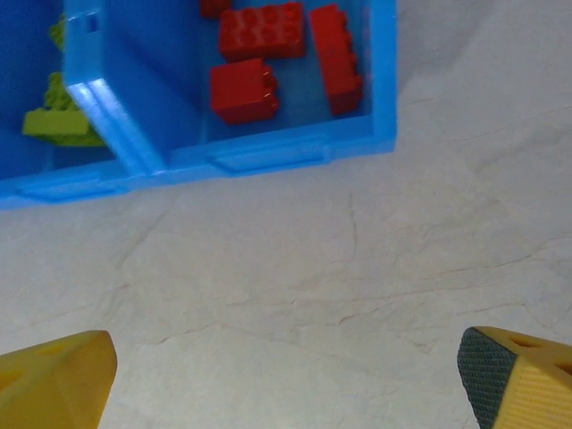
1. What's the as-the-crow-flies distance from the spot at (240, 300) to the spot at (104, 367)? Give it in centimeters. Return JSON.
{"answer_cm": 17.1}
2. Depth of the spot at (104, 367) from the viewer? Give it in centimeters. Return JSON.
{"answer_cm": 8.8}
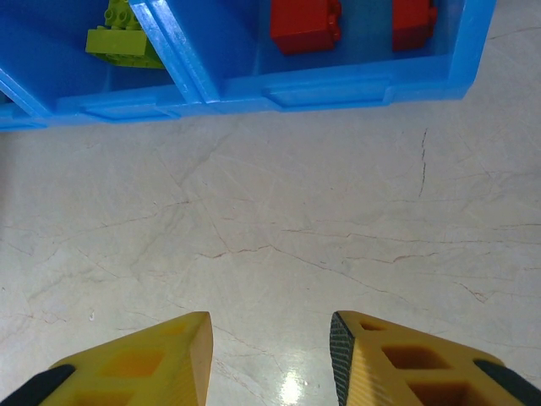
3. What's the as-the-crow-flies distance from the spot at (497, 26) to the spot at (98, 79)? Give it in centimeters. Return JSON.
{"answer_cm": 31.2}
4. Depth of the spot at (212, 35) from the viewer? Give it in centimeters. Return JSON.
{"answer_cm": 19.7}
